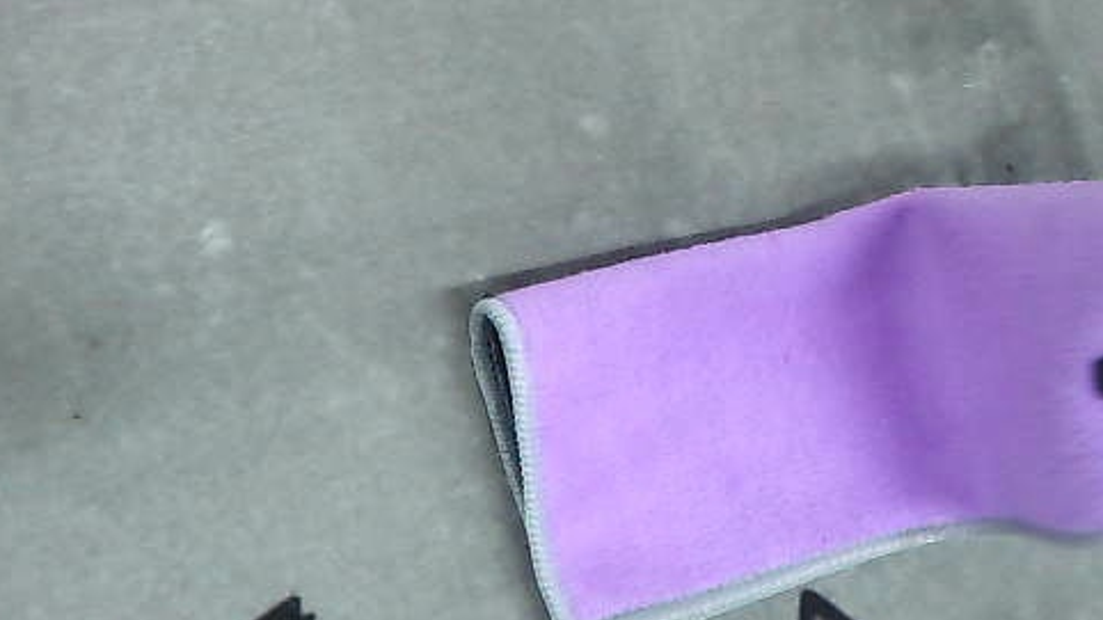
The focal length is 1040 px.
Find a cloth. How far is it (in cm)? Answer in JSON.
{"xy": [735, 417], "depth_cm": 33.2}
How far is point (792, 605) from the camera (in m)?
0.34
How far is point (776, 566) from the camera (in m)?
0.33
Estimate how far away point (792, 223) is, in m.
0.37
